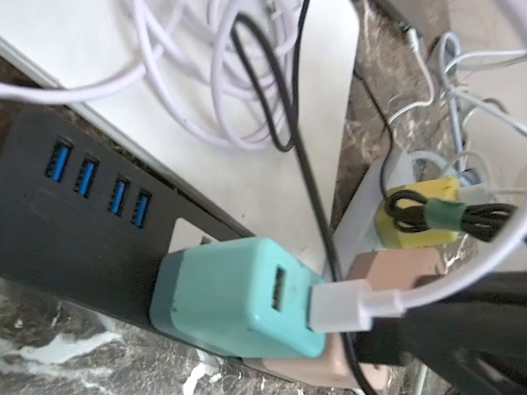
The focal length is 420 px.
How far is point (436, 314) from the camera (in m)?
0.117
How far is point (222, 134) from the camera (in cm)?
20.1
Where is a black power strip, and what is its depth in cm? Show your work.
Pixel: (79, 227)
Endpoints: (54, 295), (136, 165)
Size in the image = sqrt((136 - 54)^2 + (295 - 165)^2) = 154 px
Real size: about 4.9 cm
Distance = focal length * real size / size in the image = 420 * 4.9 / 154 = 13.4 cm
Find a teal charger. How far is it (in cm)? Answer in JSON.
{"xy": [231, 289], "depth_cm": 12.2}
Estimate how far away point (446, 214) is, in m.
0.231
